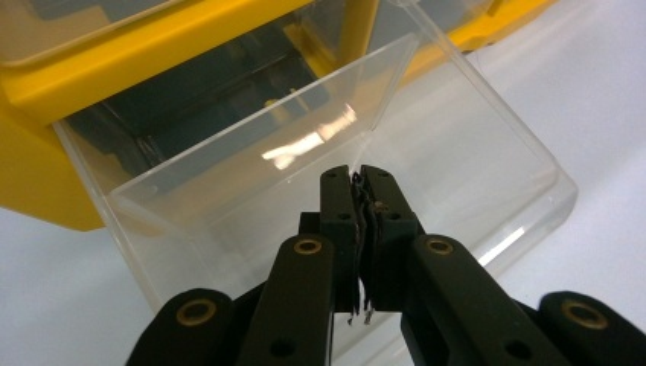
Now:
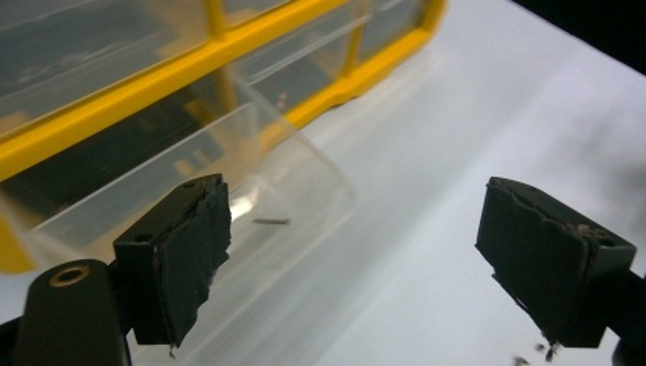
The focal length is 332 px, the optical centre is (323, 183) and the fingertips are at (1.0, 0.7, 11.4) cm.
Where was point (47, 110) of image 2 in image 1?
[135, 10]
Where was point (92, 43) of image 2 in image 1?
out of view
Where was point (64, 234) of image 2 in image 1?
[147, 198]
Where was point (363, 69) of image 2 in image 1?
[513, 5]
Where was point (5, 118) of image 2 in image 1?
[81, 12]
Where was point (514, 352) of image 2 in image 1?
out of view
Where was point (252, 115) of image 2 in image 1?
[407, 51]
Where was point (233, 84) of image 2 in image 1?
[379, 4]
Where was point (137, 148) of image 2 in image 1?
[222, 79]
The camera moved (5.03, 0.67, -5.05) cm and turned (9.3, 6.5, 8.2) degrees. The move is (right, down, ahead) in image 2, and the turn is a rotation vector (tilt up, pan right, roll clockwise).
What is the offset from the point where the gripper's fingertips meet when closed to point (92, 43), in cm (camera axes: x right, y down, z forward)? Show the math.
In image 1: out of view, so can't triangulate
Depth ~ 12.7 cm
Right of the camera = (x - centre x) * depth / focal length = (92 - 323) * 12.7 / 332 = -8.8 cm
Down from the camera = (y - centre y) * depth / focal length = (43 - 183) * 12.7 / 332 = -5.4 cm
From the fingertips = (right, down, depth) - fingertips = (-8.8, -5.4, 12.7) - (1.0, 0.7, 11.4) = (-9.8, -6.1, 1.3) cm
Between the fingers? no
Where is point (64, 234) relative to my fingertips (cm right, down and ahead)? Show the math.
In image 1: (147, 198)
Lens distortion: small
With the camera's turn undone = (147, 198) rotated by (-9.3, -6.5, -8.2) degrees = (98, 287)
Parallax in y = 287 - 234 = 53 px
Pixels from centre = 287 - 183 = 104 px
Depth = (focal length * move down - pixels from centre * move ahead) / parallax = (332 * 0.67 - 104 * (-5.05)) / 53 = (222.44 - (-525.2)) / 53 = 747.64 / 53 = 14.1 cm
Right of the camera = (x - centre x) * depth / focal length = (64 - 323) * 14.1 / 332 = -11.0 cm
Down from the camera = (y - centre y) * depth / focal length = (234 - 183) * 14.1 / 332 = 2.2 cm
From the fingertips = (right, down, depth) - fingertips = (-11.0, 2.2, 14.1) - (1.0, 0.7, 11.4) = (-12.0, 1.5, 2.7) cm
Between the fingers? no
